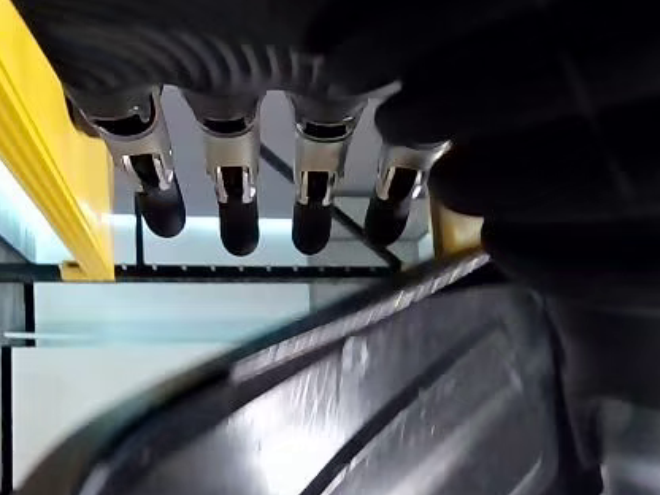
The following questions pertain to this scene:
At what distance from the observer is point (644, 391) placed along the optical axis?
104 millimetres

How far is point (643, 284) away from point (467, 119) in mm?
43

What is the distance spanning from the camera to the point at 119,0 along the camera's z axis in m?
0.090

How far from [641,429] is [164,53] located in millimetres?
136

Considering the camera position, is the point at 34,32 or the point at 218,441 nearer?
the point at 34,32

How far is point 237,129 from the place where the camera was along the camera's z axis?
0.430 feet

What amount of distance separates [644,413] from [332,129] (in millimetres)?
106

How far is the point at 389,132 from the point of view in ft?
0.308

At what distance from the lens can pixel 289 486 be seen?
0.165 meters

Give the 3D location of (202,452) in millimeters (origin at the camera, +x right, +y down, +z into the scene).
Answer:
(-41, 65, 143)

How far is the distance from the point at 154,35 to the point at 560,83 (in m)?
0.073

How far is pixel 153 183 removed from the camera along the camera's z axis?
15.5cm

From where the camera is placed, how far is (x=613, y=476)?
0.406 ft

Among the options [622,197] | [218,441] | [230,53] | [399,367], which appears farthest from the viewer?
[399,367]

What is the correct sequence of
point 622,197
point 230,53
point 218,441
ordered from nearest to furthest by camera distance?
1. point 622,197
2. point 230,53
3. point 218,441

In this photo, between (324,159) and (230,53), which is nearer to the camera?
(230,53)

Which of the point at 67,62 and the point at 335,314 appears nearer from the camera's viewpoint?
the point at 67,62

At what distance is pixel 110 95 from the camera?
4.10 inches

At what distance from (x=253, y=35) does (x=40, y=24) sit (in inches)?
1.43

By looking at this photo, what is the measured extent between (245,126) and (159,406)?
0.277ft

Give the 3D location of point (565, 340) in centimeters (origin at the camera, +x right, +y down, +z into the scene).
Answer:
(5.6, 2.2, 11.2)

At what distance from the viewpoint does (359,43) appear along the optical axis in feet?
0.268

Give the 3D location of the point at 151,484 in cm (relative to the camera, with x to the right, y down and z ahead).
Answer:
(-5.3, 7.0, 13.1)
